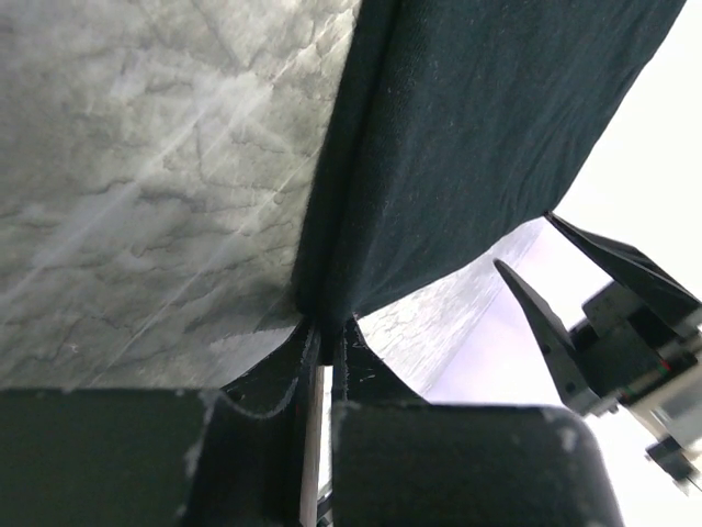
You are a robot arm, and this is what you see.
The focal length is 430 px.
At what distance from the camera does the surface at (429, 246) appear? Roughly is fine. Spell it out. eighteen centimetres
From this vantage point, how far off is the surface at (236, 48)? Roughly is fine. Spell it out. seven centimetres
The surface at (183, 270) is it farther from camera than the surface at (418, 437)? yes
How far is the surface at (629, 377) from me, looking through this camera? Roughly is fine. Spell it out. twenty-six centimetres
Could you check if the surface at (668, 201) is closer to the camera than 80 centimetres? yes
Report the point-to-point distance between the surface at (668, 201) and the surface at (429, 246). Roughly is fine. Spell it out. fifty centimetres
